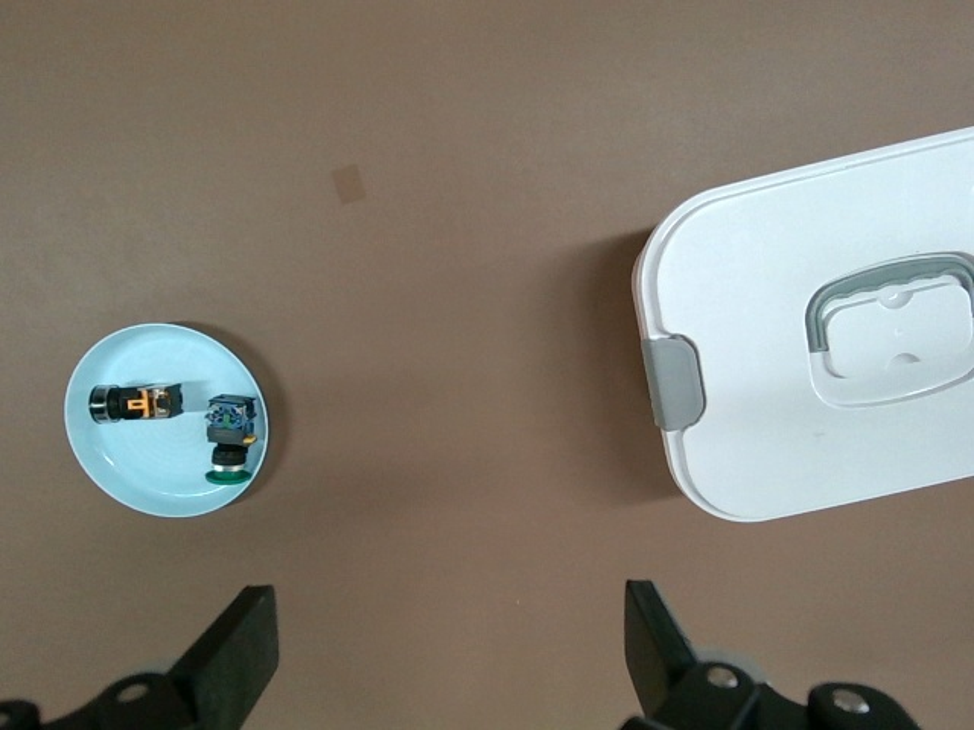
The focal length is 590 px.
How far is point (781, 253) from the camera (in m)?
0.385
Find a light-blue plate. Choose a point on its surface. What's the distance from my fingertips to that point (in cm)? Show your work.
Where the fingertips would meet: at (454, 594), depth ≈ 16.4 cm
Light-blue plate: at (149, 464), depth ≈ 56.1 cm
Forward = object depth − fingertip depth = 56.1 − 16.4 = 39.7 cm
Right of the fingertips ≈ -31.7 cm
Down from the fingertips ≈ 2.7 cm
Total distance = √(forward² + right² + down²) = √(39.7² + (-31.7)² + 2.7²) = 50.9 cm
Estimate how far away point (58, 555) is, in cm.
57.8
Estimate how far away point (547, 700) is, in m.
0.617
